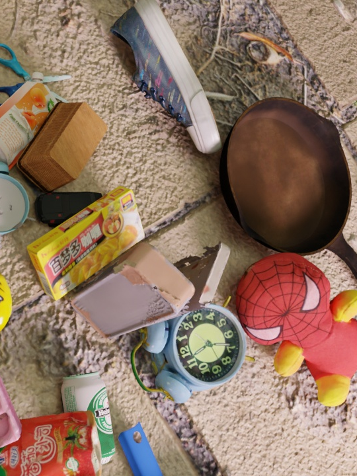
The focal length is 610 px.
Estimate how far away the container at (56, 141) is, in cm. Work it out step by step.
Edge pixels: (90, 106), (36, 186)
Real size ≈ 12.1 cm
Apparent size = √((90 − 36)² + (186 − 106)²) = 97 px
Depth = focal length × real size / apparent size = 610 × 12.1 / 97 = 76.1 cm
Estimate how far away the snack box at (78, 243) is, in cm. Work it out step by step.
Edge pixels: (37, 275), (138, 209)
Real size ≈ 14.9 cm
Apparent size = √((138 − 37)² + (275 − 209)²) = 121 px
Depth = focal length × real size / apparent size = 610 × 14.9 / 121 = 75.1 cm
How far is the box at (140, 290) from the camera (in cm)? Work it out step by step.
Edge pixels: (70, 304), (229, 251)
Real size ≈ 18.5 cm
Apparent size = √((229 − 70)² + (304 − 251)²) = 168 px
Depth = focal length × real size / apparent size = 610 × 18.5 / 168 = 67.2 cm
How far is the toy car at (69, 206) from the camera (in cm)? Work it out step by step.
Edge pixels: (36, 197), (102, 196)
Real size ≈ 8.3 cm
Apparent size = √((102 − 36)² + (197 − 196)²) = 66 px
Depth = focal length × real size / apparent size = 610 × 8.3 / 66 = 76.7 cm
